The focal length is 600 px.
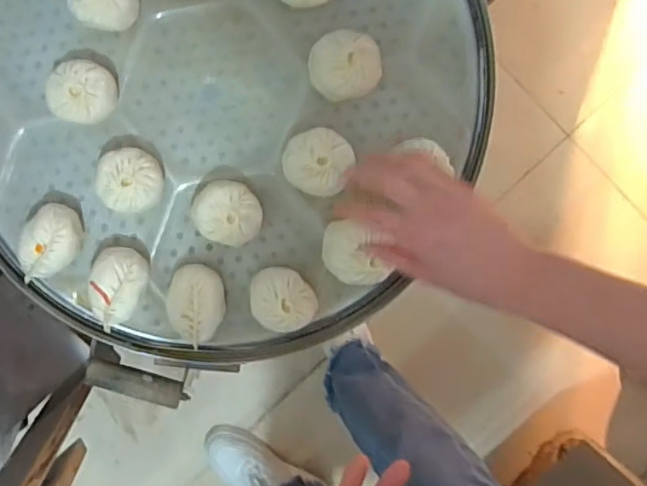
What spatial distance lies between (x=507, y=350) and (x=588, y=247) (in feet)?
0.835

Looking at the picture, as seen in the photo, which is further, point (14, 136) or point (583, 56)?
point (583, 56)

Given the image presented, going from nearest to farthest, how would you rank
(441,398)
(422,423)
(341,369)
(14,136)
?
(14,136) → (422,423) → (341,369) → (441,398)

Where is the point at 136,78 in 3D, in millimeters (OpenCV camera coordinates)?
(-186, -165, 560)

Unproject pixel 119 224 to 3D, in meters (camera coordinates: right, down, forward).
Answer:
(-0.209, -0.018, 0.588)

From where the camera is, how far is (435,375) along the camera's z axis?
4.092 feet

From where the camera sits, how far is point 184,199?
59.0 centimetres

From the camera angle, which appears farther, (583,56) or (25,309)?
(583,56)

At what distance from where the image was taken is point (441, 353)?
1.238m

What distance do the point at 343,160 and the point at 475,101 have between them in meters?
0.158

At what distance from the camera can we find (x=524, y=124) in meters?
1.188

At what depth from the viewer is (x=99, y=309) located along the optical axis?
553 mm

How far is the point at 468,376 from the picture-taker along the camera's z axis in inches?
49.29

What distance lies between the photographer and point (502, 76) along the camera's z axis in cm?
117.2

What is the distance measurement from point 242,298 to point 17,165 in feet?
0.874

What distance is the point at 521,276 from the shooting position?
0.467 metres

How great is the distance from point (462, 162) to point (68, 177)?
400 mm

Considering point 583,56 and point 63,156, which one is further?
point 583,56

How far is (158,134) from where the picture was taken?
57.6cm

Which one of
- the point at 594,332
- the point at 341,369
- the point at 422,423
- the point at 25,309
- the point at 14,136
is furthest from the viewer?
the point at 341,369

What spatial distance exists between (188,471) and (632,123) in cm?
108.9

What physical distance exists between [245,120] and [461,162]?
0.733 feet

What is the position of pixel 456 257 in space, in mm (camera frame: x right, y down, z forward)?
(96, 9, 482)
